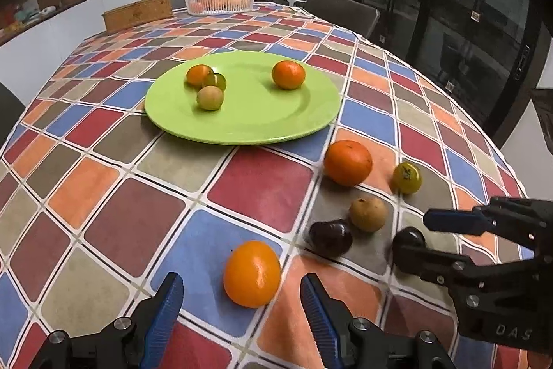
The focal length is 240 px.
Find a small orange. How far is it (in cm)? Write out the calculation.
Position in the image: (251, 275)
Edges: (244, 306), (260, 241)
Size in pixels = √((260 - 244)² + (306 - 241)²) = 67 px
Real size ≈ 3.7 cm
Distance from the camera = focal length × real size / size in pixels = 240 × 3.7 / 67 = 13.3 cm
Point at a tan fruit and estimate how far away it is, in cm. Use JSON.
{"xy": [368, 212], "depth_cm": 14.6}
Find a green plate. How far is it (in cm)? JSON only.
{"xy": [256, 114], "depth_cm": 22.9}
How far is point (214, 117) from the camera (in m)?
0.224
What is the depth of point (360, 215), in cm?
14.9
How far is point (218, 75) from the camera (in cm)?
23.5
